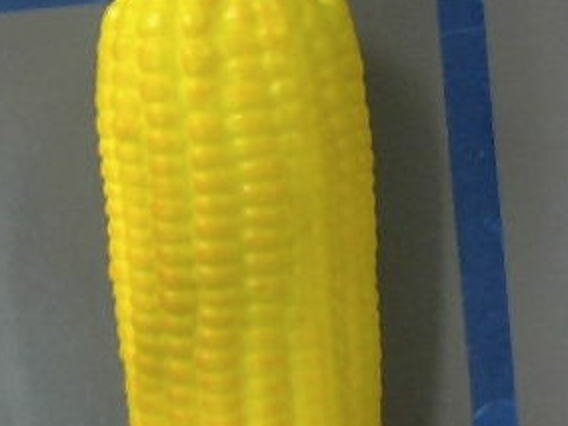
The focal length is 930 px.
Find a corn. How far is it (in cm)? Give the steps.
Pixel: (233, 115)
Opposite edges: (113, 285), (374, 263)
Size in the image = sqrt((374 - 113)**2 + (285 - 263)**2) = 262 px
Physical size ~ 4.9 cm
Depth = focal length * physical size / size in the image = 930 * 4.9 / 262 = 17.4 cm
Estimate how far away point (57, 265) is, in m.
0.206
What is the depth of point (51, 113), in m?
0.203
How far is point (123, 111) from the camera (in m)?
0.165
